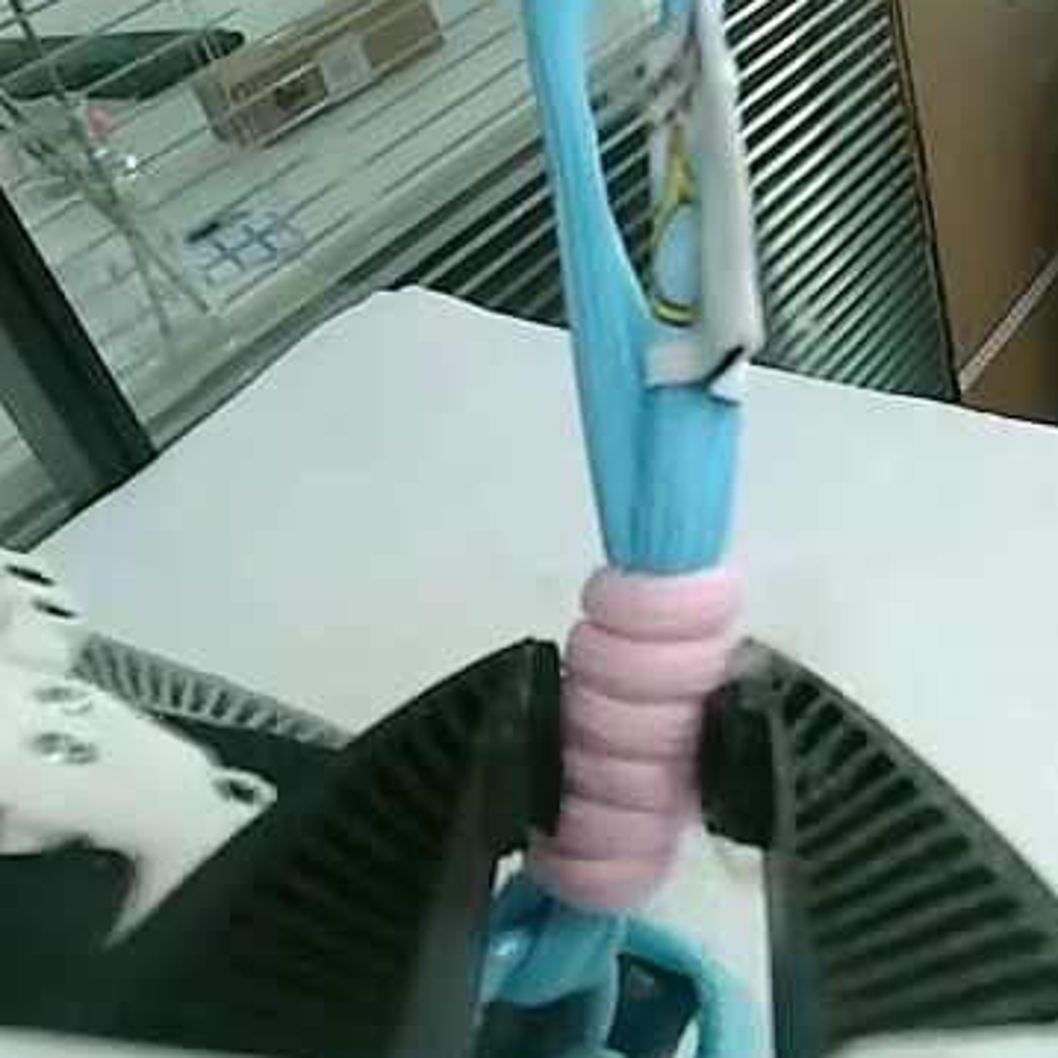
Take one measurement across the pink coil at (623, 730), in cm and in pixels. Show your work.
Actual size ≈ 1.3 cm
Endpoints: (561, 715), (698, 748)
Apparent size = √((698 - 561)² + (748 - 715)²) = 141 px
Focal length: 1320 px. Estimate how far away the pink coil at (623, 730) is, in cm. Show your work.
Depth = focal length · actual size / apparent size = 1320 · 1.3 / 141 = 12.2 cm
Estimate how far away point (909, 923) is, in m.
0.091
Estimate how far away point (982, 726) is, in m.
0.439
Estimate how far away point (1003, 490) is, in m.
0.528
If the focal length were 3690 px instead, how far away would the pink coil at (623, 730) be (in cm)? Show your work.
Depth = focal length · actual size / apparent size = 3690 · 1.3 / 141 = 34.0 cm
